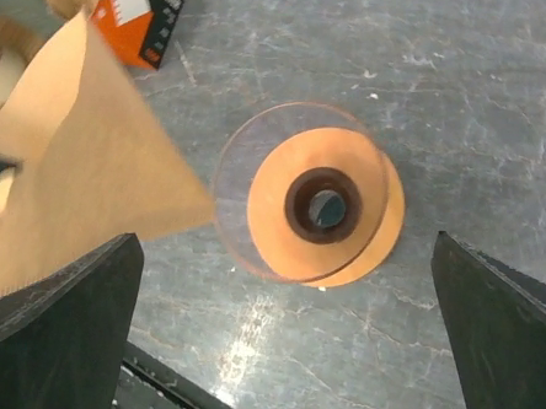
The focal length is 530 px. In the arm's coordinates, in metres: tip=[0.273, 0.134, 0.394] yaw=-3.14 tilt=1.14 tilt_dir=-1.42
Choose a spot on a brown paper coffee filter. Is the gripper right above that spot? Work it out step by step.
Brown paper coffee filter: pixel (105, 182)
Spot straight below the gripper: (412, 291)
Error right in the picture ≈ -0.078 m
Error up in the picture ≈ 0.029 m
Picture right, in the arm's axes = (cos(yaw), sin(yaw)) = (cos(-3.14), sin(-3.14)) = (-1.000, -0.002)
Picture up, in the arm's axes = (-sin(yaw), cos(yaw)) = (0.002, -1.000)
Move = error right · picture right + error up · picture up = -0.078 · (-1.000, -0.002) + 0.029 · (0.002, -1.000) = (0.078, -0.029) m
Goal = tip + move = (0.273, 0.134) + (0.078, -0.029) = (0.351, 0.105) m
Length of the move = √(0.078² + (-0.029)²) = 0.083 m
Lined up (within 0.02 m)? 0.083 ≥ 0.02, so no
